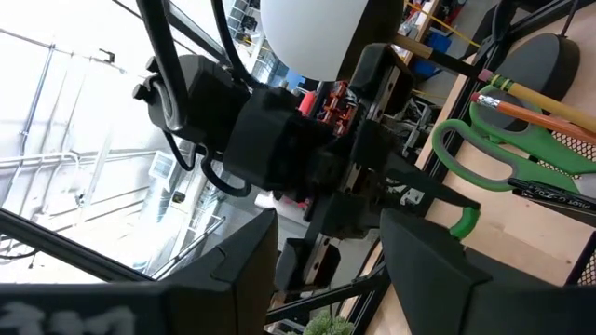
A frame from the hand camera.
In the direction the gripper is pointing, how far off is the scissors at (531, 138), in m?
Looks like 0.099m.
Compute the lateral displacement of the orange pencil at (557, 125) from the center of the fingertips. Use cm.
14.9cm to the right.
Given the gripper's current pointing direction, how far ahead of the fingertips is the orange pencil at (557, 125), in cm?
8.7cm from the fingertips.
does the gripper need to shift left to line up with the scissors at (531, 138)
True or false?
False
